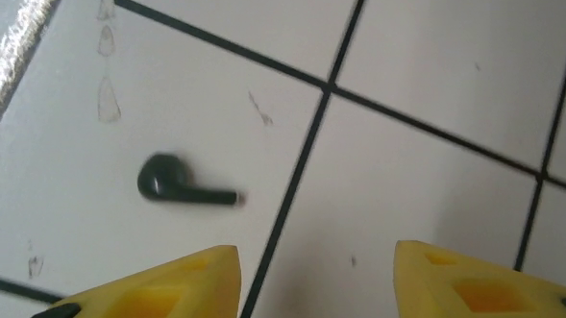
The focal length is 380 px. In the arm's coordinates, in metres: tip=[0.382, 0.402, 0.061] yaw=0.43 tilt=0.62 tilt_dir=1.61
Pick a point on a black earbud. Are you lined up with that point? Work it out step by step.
Black earbud: at (180, 183)
Spot straight below the gripper: (282, 230)
Offset right in the image ~ -0.035 m
Offset up in the image ~ 0.018 m
Image right, in the arm's axes = (cos(yaw), sin(yaw)) = (cos(0.43), sin(0.43)) = (0.909, 0.417)
Image up, in the arm's axes = (-sin(yaw), cos(yaw)) = (-0.417, 0.909)
Move = offset right * image right + offset up * image up = -0.035 * (0.909, 0.417) + 0.018 * (-0.417, 0.909) = (-0.039, 0.002) m
Goal = tip + move = (0.382, 0.402) + (-0.039, 0.002) = (0.343, 0.404) m
Distance to move = sqrt((-0.039)**2 + 0.002**2) = 0.039 m
Lined up (within 0.02 m)? 0.039 >= 0.02, so no
